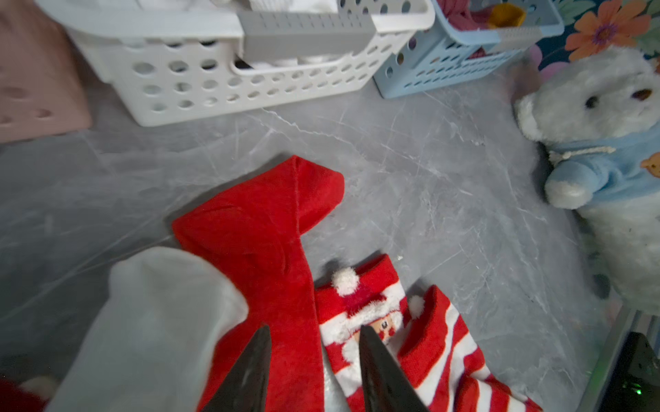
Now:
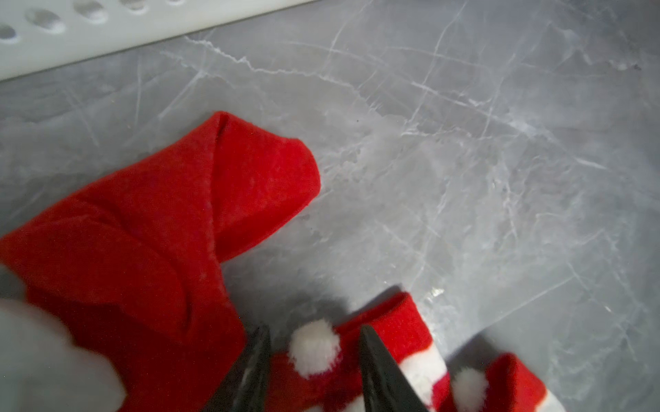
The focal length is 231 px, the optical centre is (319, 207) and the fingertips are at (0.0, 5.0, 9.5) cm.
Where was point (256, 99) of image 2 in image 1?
[302, 147]
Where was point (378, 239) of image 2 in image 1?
[370, 228]
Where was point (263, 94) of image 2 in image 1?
[306, 144]
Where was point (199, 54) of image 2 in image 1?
[270, 119]
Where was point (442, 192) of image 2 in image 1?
[399, 204]
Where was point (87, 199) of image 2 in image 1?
[228, 199]
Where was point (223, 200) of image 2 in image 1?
[299, 202]
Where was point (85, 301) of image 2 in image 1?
[240, 254]
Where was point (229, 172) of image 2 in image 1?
[302, 187]
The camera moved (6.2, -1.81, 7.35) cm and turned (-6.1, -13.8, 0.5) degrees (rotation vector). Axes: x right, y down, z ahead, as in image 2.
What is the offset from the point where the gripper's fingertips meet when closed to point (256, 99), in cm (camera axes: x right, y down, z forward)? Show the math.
Match in image 1: (302, 147)
Lens distortion: small
Without the rotation = (302, 147) rotated by (6.1, 13.8, -0.5) degrees = (358, 119)
Disparity in x = 358 - 256 = 102 px
Pixels from centre = 358 - 319 = 39 px
Depth = (focal length × move right - pixels from centre × move ahead) / disparity = (231 × 6.2 - 39 × 7.35) / 102 = (1432.2 - 286.65) / 102 = 1145.55 / 102 = 11.2 cm
Right of the camera ≈ -3.0 cm
Down from the camera ≈ -4.9 cm
Offset = (right, down, depth) - fingertips = (-3.0, -4.9, 11.2) - (0.0, 5.0, 9.5) = (-3.0, -9.9, 1.7) cm
Between the fingers? no
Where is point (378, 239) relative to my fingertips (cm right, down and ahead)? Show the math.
Match in image 1: (370, 228)
Lens distortion: small
Without the rotation = (370, 228) rotated by (6.1, 13.8, -0.5) degrees = (433, 203)
Disparity in x = 433 - 378 = 55 px
Pixels from centre = 433 - 319 = 114 px
Depth = (focal length × move right - pixels from centre × move ahead) / disparity = (231 × 6.2 - 114 × 7.35) / 55 = (1432.2 - 837.9) / 55 = 594.3 / 55 = 10.8 cm
Right of the camera = (x - centre x) × depth / focal length = (378 - 319) × 10.8 / 231 = 2.8 cm
Down from the camera = (y - centre y) × depth / focal length = (239 - 207) × 10.8 / 231 = 1.5 cm
Offset = (right, down, depth) - fingertips = (2.8, 1.5, 10.8) - (0.0, 5.0, 9.5) = (2.8, -3.5, 1.3) cm
Between the fingers? no
